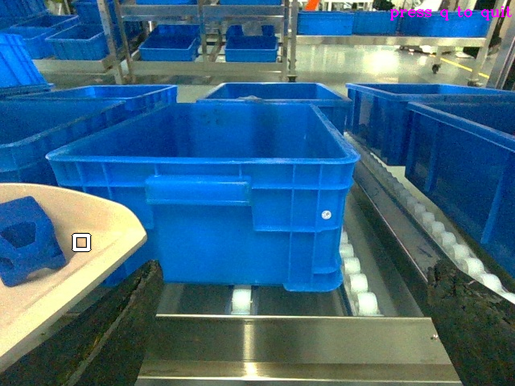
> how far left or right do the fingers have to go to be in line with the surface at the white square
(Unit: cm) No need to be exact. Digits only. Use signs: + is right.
-19
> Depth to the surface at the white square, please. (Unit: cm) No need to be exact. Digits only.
32
